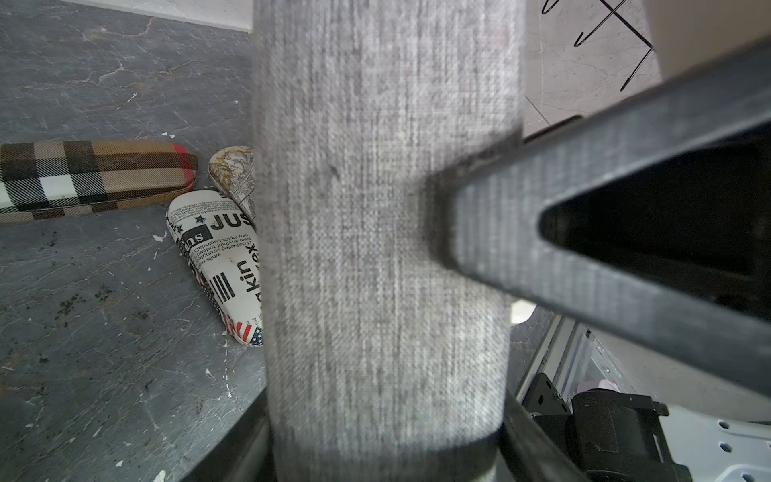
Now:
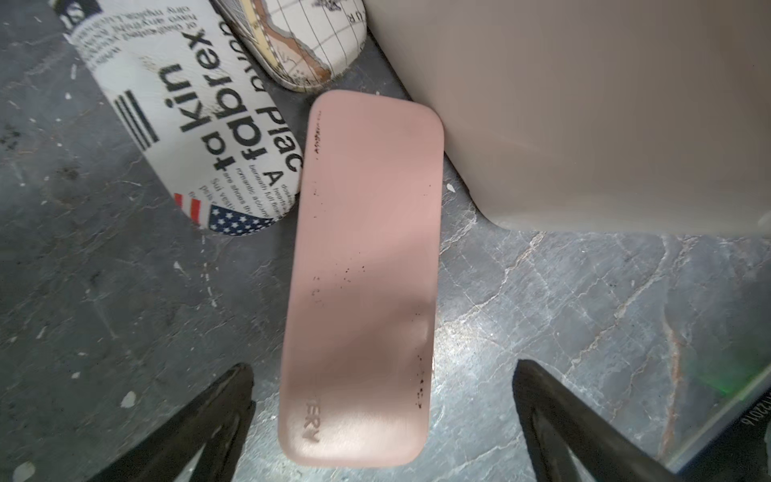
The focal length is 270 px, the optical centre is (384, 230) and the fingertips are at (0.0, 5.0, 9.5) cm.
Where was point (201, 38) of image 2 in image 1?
[253, 248]
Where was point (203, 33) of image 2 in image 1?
[254, 246]
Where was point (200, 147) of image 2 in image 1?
[254, 299]
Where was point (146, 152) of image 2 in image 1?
[225, 302]
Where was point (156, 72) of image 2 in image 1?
[236, 264]
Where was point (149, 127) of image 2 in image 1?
[231, 290]
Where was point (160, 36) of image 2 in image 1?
[237, 248]
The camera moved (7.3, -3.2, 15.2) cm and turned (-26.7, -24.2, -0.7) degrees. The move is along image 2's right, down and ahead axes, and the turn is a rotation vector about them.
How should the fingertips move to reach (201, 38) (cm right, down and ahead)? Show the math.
Match in image 1: (253, 248)
Lens distortion: small
Without the rotation = (253, 248) rotated by (26.7, 24.2, 0.7) degrees = (374, 118)
Shift in x = 374 - 201 = 173 px
Pixels from centre = 374 - 384 = -10 px
Depth = (focal length × move right - pixels from centre × move ahead) / shift = (270 × 7.3 - (-10) × 15.2) / 173 = (1971 - (-152)) / 173 = 2123 / 173 = 12.3 cm
Right of the camera ≈ -8.4 cm
Down from the camera ≈ -8.2 cm
Offset = (right, down, depth) - fingertips = (-8.4, -8.2, 12.3) - (0.0, 5.0, 9.5) = (-8.4, -13.2, 2.8) cm
Would closing now pinch that exact spot? no
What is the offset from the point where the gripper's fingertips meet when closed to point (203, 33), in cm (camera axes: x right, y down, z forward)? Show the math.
Match in image 1: (254, 246)
Lens distortion: small
Without the rotation = (254, 246) rotated by (26.7, 24.2, 0.7) degrees = (374, 116)
Shift in x = 374 - 203 = 171 px
Pixels from centre = 374 - 384 = -10 px
Depth = (focal length × move right - pixels from centre × move ahead) / shift = (270 × 7.3 - (-10) × 15.2) / 171 = (1971 - (-152)) / 171 = 2123 / 171 = 12.4 cm
Right of the camera ≈ -8.4 cm
Down from the camera ≈ -8.5 cm
Offset = (right, down, depth) - fingertips = (-8.4, -8.5, 12.4) - (0.0, 5.0, 9.5) = (-8.4, -13.5, 2.9) cm
Would closing now pinch that exact spot? no
